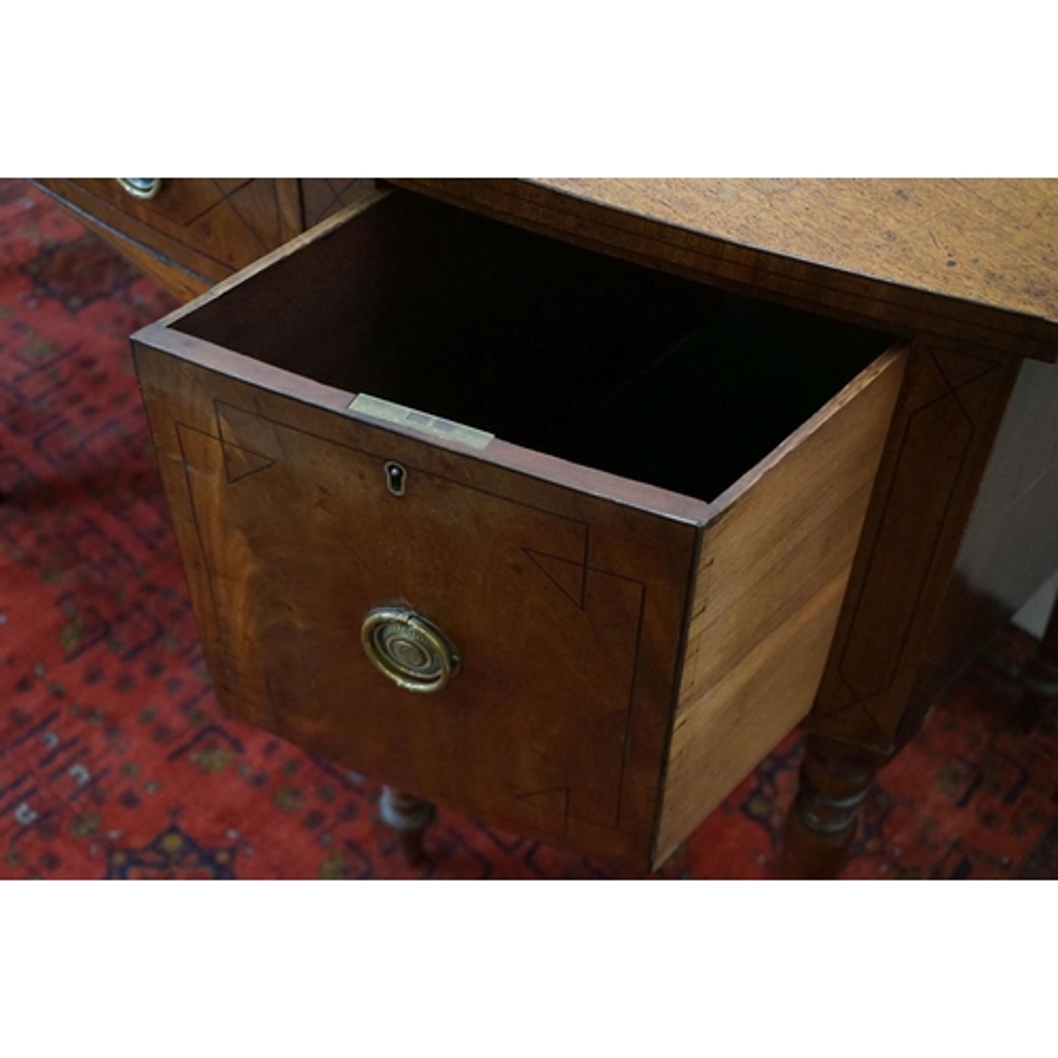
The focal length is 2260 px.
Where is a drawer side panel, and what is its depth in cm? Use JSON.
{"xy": [771, 602], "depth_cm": 116.9}
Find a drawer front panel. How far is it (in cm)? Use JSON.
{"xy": [451, 566], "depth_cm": 111.5}
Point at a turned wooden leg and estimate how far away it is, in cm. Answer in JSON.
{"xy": [826, 809], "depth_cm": 144.8}
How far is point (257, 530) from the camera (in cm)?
117.4
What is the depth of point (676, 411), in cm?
146.2
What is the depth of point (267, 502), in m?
1.15
